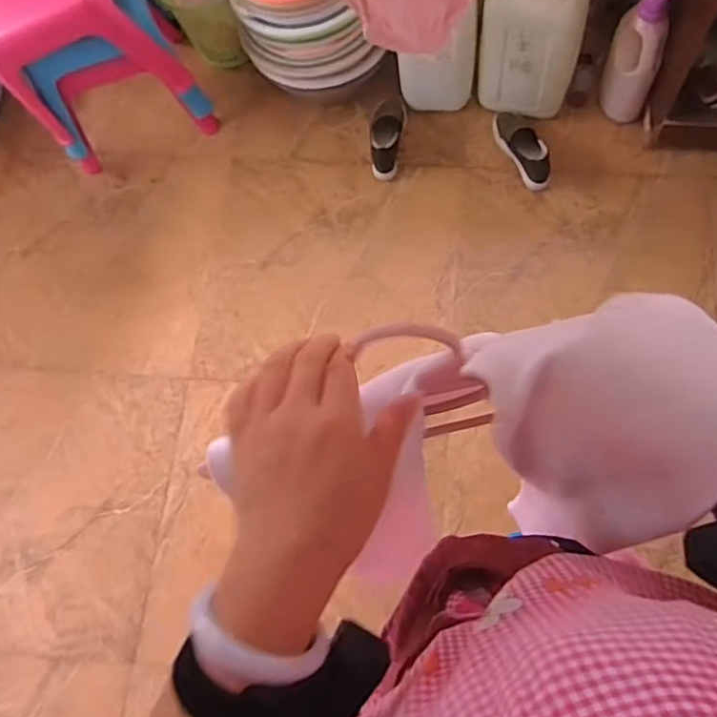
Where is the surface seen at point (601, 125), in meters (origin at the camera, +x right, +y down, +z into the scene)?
(0.641, -0.616, 1.657)

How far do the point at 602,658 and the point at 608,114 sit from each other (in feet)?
5.337

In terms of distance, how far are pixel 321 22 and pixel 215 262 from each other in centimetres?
60.3

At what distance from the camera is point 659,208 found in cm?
153.9

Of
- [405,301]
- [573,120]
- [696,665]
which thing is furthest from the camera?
[573,120]

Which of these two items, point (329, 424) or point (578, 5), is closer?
point (329, 424)

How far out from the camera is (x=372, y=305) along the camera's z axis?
1509mm

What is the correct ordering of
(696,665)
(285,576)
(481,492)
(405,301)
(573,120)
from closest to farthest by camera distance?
(696,665) < (285,576) < (481,492) < (405,301) < (573,120)

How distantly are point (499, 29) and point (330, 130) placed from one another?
0.499 metres

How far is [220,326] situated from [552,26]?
1.007 metres

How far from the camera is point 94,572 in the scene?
4.422 ft

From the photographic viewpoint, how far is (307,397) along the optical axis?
1.146ft

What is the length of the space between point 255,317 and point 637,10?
1.115m

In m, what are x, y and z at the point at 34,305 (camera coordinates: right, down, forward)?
(-0.787, -0.130, 1.659)

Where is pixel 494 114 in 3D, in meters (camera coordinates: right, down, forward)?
(0.357, -0.638, 1.667)

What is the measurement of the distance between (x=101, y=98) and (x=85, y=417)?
35.57 inches

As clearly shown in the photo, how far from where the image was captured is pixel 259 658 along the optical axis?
30.9 centimetres

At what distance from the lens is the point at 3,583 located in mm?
1412

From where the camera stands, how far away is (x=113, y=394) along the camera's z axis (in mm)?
1529

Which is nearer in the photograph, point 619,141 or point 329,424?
point 329,424

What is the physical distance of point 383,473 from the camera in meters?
0.351

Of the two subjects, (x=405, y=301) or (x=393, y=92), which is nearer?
(x=405, y=301)

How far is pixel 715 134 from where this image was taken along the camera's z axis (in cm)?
152.1
